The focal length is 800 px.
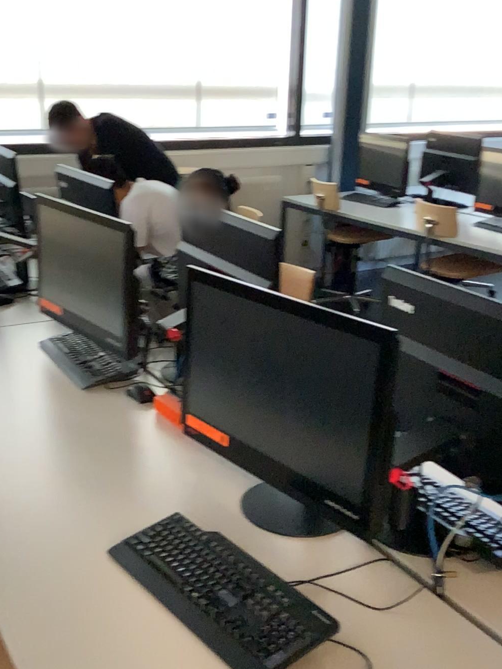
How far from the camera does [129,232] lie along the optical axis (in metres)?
2.28

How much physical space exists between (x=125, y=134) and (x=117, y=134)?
0.05 meters

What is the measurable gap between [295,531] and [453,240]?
3323 mm

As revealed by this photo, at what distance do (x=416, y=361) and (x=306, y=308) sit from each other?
0.26 metres

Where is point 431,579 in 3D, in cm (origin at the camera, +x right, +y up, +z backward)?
(33, -45, -146)

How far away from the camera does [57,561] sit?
147 centimetres

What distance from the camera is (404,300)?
5.63 feet

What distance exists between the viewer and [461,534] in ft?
5.06

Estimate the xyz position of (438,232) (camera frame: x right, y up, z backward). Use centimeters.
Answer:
(109, 59, -474)

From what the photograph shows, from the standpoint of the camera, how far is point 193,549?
58.0 inches

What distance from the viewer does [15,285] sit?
10.5 ft

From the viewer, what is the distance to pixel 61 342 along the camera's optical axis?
2630 mm

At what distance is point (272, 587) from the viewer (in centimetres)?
137

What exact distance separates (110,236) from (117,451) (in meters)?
0.72

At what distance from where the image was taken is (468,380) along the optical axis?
154 cm

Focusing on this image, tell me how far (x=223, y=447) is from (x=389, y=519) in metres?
0.48

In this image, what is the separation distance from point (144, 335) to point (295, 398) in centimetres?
93

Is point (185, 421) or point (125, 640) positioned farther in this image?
point (185, 421)

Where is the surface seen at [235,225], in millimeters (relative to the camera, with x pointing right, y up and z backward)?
(-47, 318, -2370)
